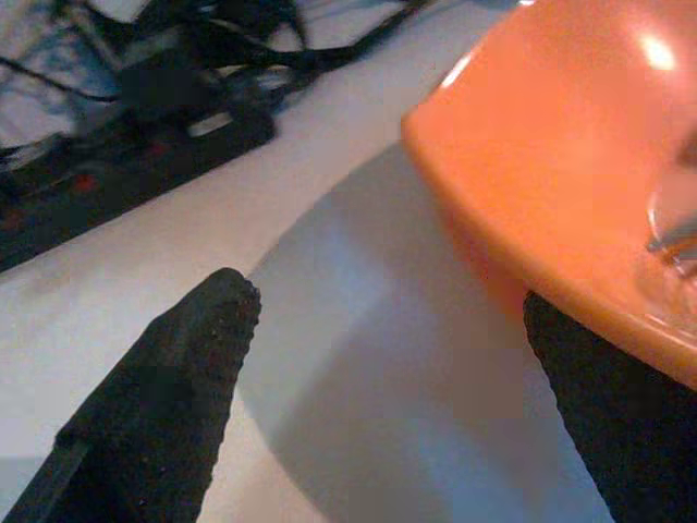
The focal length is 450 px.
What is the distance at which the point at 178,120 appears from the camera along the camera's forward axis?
0.266 metres

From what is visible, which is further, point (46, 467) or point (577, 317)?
point (577, 317)

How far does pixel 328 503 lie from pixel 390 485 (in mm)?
19

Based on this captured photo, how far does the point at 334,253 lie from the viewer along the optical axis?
19.8 centimetres

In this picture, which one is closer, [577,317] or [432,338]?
[577,317]

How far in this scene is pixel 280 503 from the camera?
13.0 centimetres

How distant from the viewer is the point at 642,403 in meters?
0.063

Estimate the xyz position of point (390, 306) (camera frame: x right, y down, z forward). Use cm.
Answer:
(1.4, 1.6, 16.6)

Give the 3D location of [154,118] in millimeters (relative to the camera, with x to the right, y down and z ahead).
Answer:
(-118, -86, 258)

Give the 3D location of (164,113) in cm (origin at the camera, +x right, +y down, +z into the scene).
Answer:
(-11.1, -8.8, 25.8)

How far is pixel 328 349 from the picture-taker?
0.537ft

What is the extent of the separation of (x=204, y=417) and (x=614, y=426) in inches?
2.60

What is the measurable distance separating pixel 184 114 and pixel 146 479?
0.247 metres

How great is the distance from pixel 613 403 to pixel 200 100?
0.260 meters

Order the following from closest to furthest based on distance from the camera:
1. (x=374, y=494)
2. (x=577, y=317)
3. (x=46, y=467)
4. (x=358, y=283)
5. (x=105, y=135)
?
(x=46, y=467), (x=577, y=317), (x=374, y=494), (x=358, y=283), (x=105, y=135)

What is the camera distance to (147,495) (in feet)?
0.201

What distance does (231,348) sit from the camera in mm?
86

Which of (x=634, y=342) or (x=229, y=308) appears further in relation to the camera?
(x=229, y=308)

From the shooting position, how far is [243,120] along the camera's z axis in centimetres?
27.4

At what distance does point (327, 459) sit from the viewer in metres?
0.135

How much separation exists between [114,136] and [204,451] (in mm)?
252

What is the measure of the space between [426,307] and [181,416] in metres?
0.106

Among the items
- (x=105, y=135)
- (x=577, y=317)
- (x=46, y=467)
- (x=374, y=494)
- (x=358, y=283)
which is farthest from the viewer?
(x=105, y=135)
